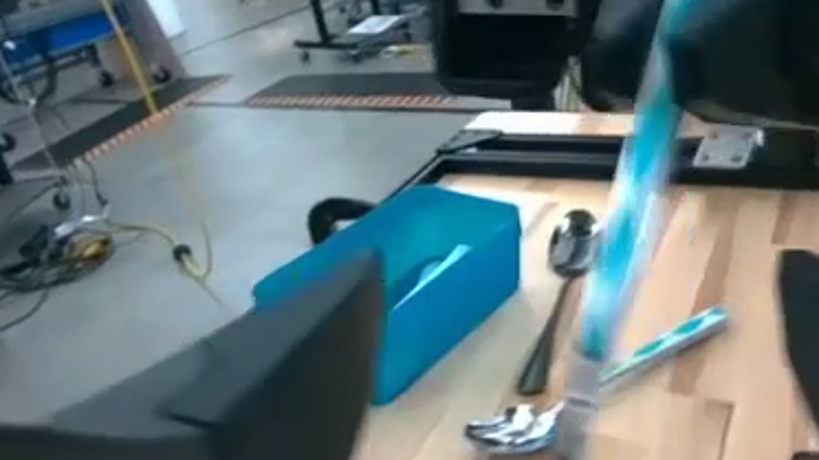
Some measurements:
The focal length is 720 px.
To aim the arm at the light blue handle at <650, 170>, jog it 13 millimeters to the right and 10 millimeters up.
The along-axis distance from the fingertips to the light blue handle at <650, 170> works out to 19 millimeters.
